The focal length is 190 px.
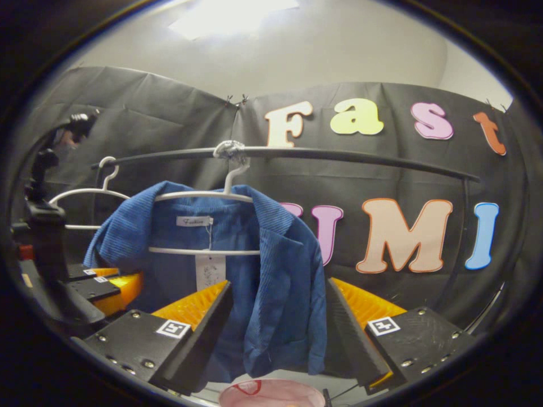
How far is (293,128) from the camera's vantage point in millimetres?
805

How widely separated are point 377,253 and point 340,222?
18.7 centimetres

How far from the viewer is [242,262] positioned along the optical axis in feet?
0.812

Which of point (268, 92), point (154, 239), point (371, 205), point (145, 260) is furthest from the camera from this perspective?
point (268, 92)

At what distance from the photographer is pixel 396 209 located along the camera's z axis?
0.507 m

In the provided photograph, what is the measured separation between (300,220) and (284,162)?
51.3 cm

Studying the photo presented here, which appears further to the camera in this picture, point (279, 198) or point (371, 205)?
point (279, 198)

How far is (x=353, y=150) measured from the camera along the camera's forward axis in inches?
25.14

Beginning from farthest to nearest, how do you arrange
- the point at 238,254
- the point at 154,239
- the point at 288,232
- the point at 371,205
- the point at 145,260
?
1. the point at 371,205
2. the point at 288,232
3. the point at 238,254
4. the point at 154,239
5. the point at 145,260

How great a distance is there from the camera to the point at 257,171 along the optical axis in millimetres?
844

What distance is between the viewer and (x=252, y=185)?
0.842m

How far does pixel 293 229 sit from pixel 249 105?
3.640 feet

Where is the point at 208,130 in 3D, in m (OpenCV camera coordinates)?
(-0.350, -0.454, 0.876)

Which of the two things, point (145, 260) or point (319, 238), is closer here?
point (145, 260)

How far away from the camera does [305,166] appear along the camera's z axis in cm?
72.1

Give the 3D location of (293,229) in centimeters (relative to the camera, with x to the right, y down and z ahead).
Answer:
(3.6, 4.9, 29.5)

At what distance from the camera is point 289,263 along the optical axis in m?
0.265

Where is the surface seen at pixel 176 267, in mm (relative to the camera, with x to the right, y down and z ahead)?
(-128, 96, 202)

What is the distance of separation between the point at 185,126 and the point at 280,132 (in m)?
0.490

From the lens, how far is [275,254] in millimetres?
241

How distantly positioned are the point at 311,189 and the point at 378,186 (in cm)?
26.0

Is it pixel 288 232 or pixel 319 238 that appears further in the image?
pixel 319 238

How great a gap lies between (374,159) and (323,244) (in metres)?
0.466
